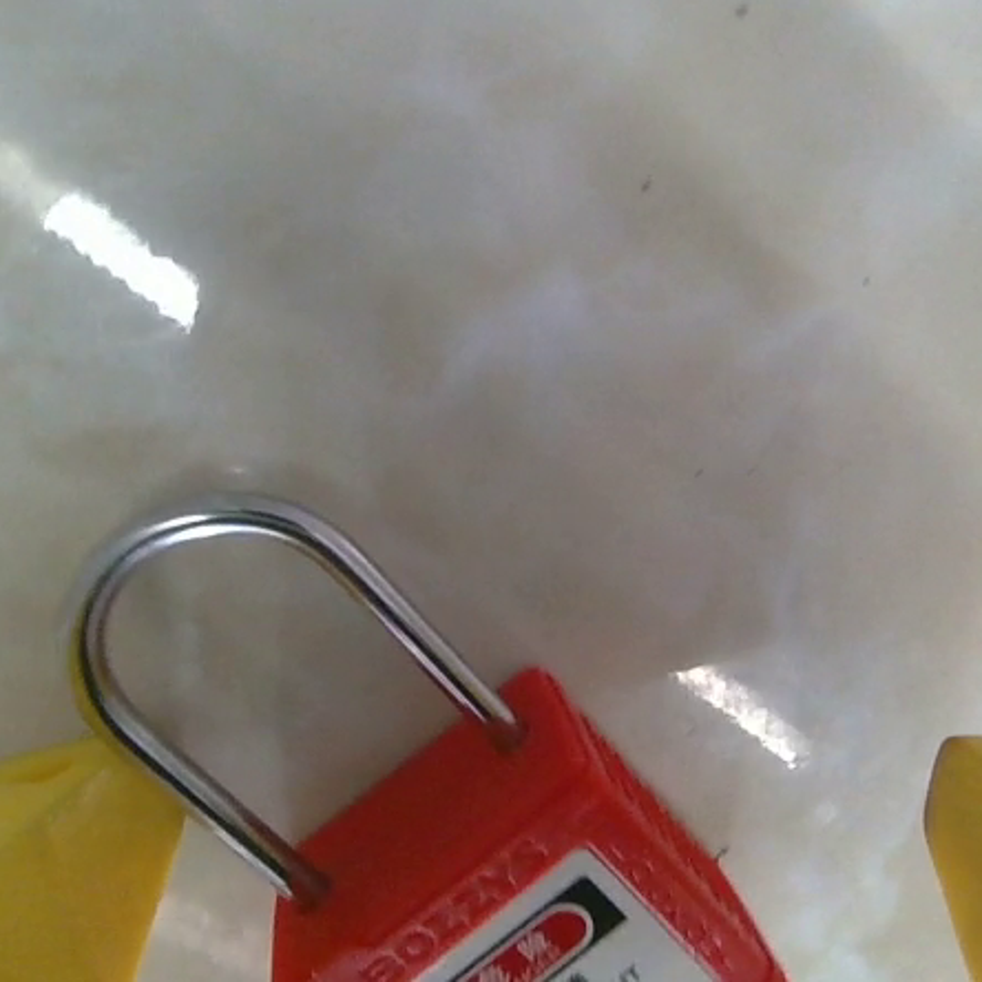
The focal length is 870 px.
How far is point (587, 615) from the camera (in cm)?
10.2
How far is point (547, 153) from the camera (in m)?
0.088
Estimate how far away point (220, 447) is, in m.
0.087
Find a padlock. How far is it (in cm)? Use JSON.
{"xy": [509, 859], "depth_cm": 8.4}
